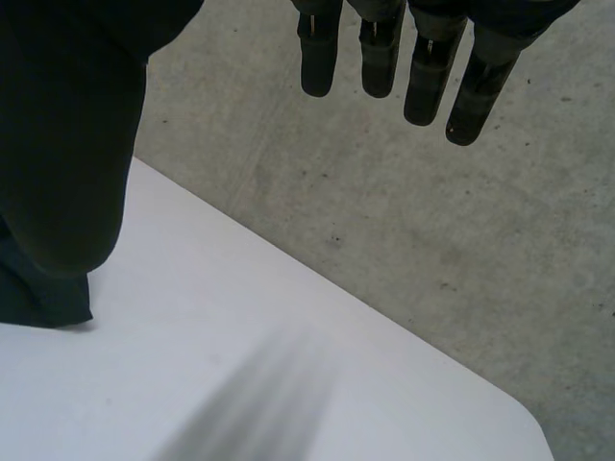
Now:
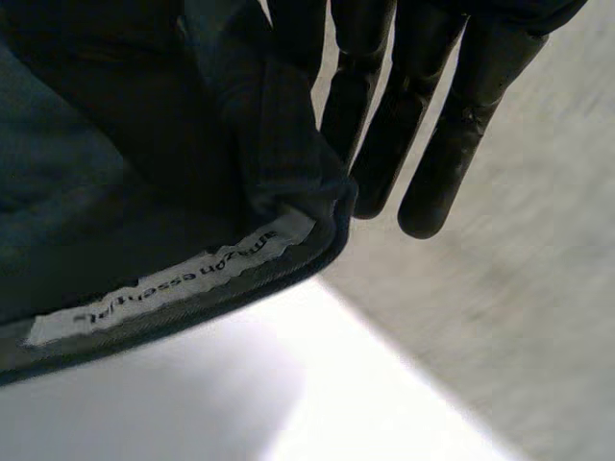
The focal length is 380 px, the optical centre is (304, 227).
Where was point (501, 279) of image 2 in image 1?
[448, 263]
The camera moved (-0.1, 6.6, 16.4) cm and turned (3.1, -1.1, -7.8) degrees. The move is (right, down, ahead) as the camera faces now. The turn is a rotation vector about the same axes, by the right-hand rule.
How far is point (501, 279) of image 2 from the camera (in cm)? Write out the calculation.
In image 1: (448, 263)
Lens distortion: small
Corrected for the turn = (448, 263) rotated by (-3.1, 1.1, 7.8) degrees = (450, 304)
Disparity in x = 450 - 501 = -51 px
Pixels from centre = 450 - 304 = 146 px
Depth = (focal length × move right - pixels from centre × move ahead) / disparity = (380 × (-0.1) - 146 × 16.4) / (-51) = (-38 - 2394.4) / (-51) = -2432.4 / (-51) = 47.7 cm
